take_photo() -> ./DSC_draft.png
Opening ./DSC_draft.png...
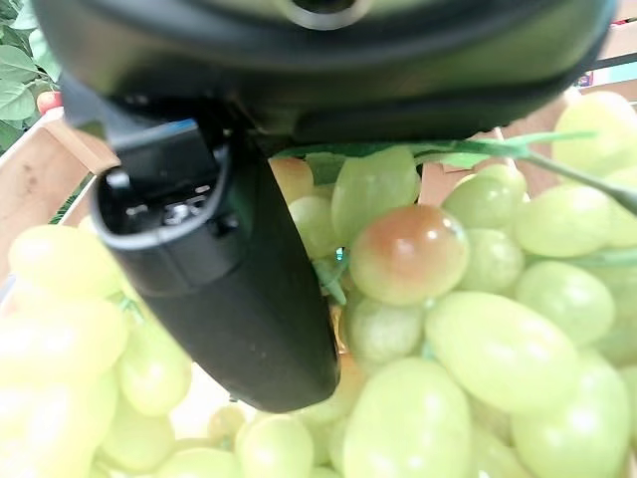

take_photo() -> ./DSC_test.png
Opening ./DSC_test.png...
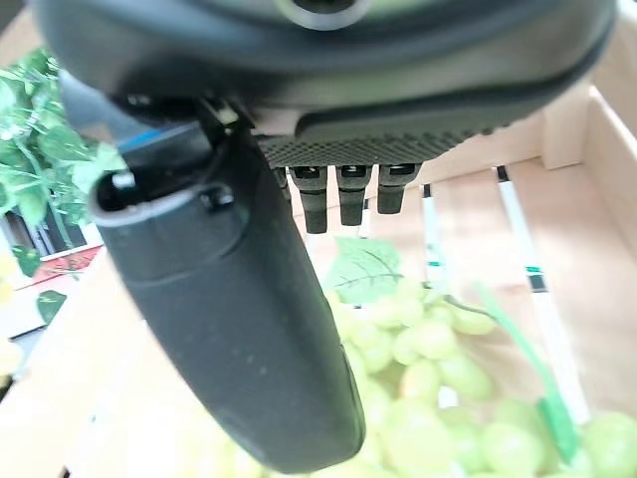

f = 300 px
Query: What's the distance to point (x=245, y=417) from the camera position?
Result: roughly 7 centimetres
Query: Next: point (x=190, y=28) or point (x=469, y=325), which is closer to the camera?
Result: point (x=190, y=28)
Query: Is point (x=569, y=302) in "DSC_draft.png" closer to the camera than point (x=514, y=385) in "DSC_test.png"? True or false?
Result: true
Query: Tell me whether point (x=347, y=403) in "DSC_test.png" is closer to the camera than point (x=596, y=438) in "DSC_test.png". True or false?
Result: true
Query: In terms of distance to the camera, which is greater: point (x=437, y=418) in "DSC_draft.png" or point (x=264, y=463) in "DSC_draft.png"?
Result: point (x=264, y=463) in "DSC_draft.png"
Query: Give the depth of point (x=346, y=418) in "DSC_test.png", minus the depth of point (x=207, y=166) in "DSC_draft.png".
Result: 3 centimetres
